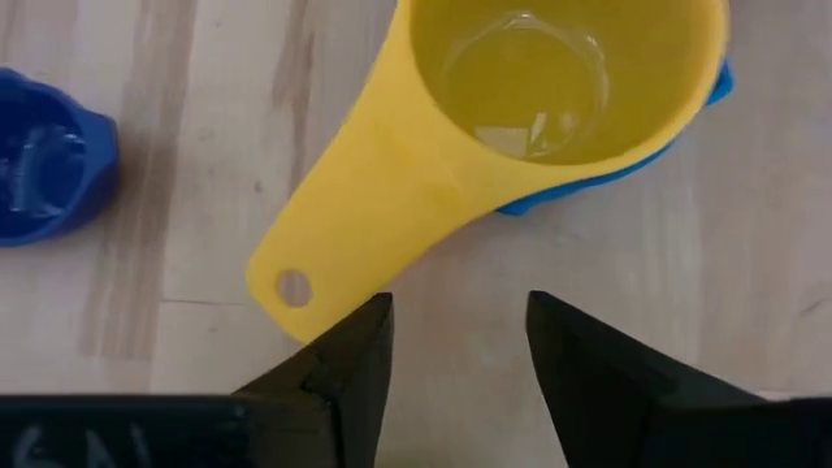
1. Before grasping the yellow measuring cup at (527, 95), does the gripper need to go left?
no
2. Before grasping the small dark-blue cup at (59, 141), does the gripper need to go left?
yes
3. What is the depth value of the yellow measuring cup at (527, 95)? Measure in centimeters.
14.2
4. Estimate the distance between the camera and the small dark-blue cup at (59, 141). Measure in centimeters.
14.5
